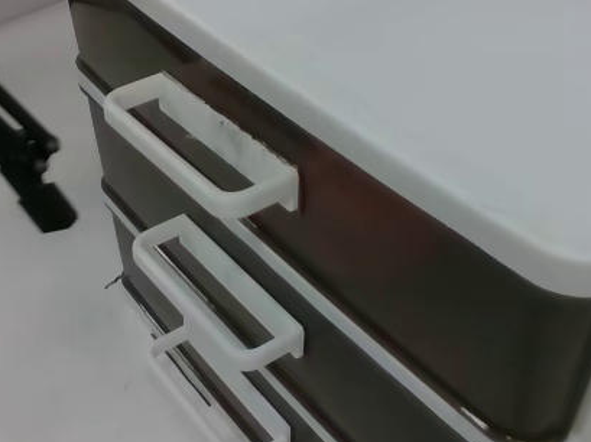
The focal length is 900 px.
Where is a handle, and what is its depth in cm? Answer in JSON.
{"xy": [275, 178], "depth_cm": 35.3}
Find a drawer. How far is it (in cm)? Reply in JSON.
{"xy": [506, 347], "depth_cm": 28.7}
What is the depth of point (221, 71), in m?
0.35
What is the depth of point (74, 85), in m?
0.84
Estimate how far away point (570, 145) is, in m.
0.28
